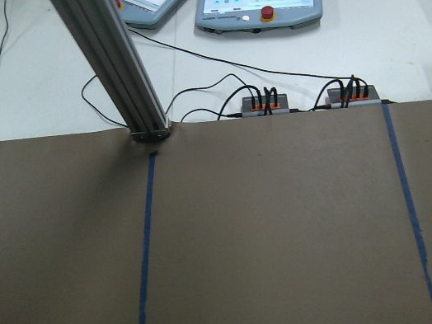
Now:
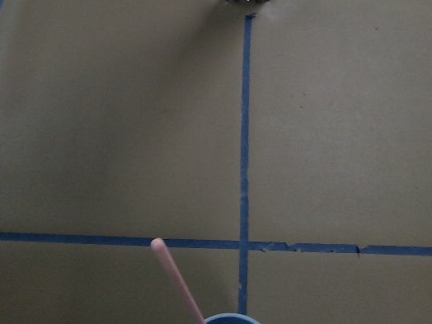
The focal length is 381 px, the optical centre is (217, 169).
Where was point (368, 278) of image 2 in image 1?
out of view
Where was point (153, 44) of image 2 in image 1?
[73, 187]
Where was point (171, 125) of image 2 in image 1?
[84, 266]
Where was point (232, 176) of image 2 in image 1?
[133, 310]
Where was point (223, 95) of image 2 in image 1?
[128, 232]
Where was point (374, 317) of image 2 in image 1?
out of view
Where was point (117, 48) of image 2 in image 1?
[43, 194]
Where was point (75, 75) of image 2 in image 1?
[8, 224]
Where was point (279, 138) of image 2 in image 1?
[173, 270]
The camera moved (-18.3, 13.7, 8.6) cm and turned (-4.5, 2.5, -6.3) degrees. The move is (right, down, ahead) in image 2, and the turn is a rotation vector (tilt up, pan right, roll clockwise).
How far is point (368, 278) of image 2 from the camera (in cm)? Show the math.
In image 1: out of view, so can't triangulate
Estimated depth ≈ 41.2 cm
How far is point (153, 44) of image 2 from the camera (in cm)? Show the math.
In image 1: (73, 187)
Lens distortion: small
Corrected for the turn = (73, 187) rotated by (4.5, -2.5, 6.3) degrees = (54, 140)
Shift in x = 54 − 153 = -99 px
Pixels from centre = 54 − 217 = -163 px
Depth = (focal length × move right − pixels from centre × move ahead) ÷ shift = (381 × (-18.3) − (-163) × 8.6) ÷ (-99) = (-6972.3 − (-1401.8)) ÷ (-99) = -5570.5 ÷ (-99) = 56.3 cm
